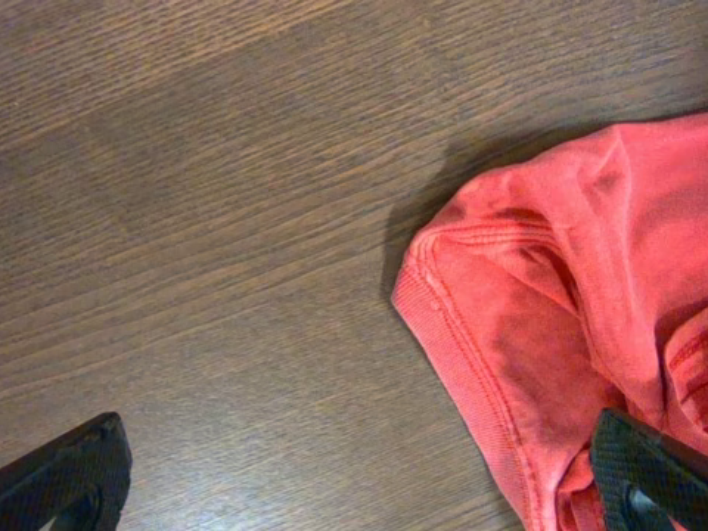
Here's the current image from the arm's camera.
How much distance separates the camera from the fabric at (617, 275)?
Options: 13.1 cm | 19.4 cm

19.4 cm

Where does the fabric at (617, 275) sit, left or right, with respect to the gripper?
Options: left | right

right

